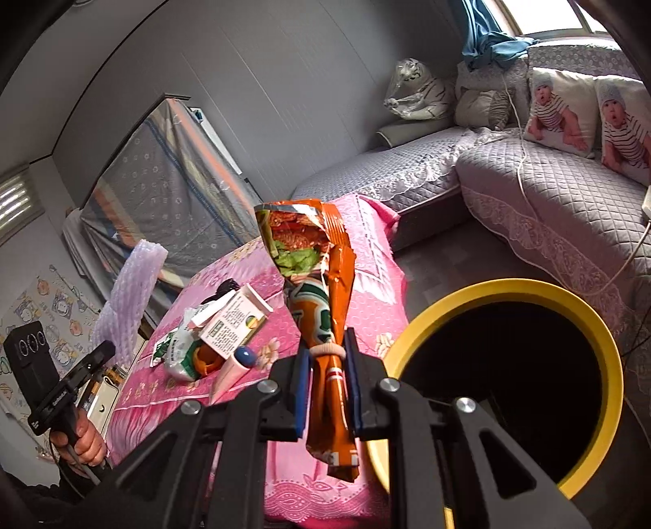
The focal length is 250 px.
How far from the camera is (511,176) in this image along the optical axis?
0.582m

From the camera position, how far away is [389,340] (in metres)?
0.330

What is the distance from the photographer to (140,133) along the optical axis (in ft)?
3.906

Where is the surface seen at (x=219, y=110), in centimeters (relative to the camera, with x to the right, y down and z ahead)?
(-87.7, -138.2, 160.0)

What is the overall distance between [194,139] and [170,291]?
4.298 ft

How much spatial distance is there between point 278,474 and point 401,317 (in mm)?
314

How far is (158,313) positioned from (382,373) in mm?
2624

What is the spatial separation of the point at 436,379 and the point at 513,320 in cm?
12.4

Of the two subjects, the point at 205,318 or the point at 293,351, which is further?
the point at 205,318

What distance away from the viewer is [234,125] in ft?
5.543

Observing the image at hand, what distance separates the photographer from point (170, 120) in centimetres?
118.2

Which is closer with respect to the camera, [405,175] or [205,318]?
[205,318]

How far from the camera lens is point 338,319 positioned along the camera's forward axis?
4.29 inches

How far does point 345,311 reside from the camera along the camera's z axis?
11.5 cm

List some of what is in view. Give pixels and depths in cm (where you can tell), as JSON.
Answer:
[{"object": "grey corner sofa", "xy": [549, 183]}, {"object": "tube", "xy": [234, 368], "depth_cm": 30.1}, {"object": "yellow-rimmed bin", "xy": [606, 366]}, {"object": "foam sleeve", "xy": [130, 293], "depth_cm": 18.0}, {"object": "orange snack bag", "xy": [322, 309], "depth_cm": 10.7}]

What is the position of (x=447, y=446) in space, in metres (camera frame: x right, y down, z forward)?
(0.040, 0.055, 0.061)

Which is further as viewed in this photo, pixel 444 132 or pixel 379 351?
pixel 444 132

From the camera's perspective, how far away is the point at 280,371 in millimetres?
90
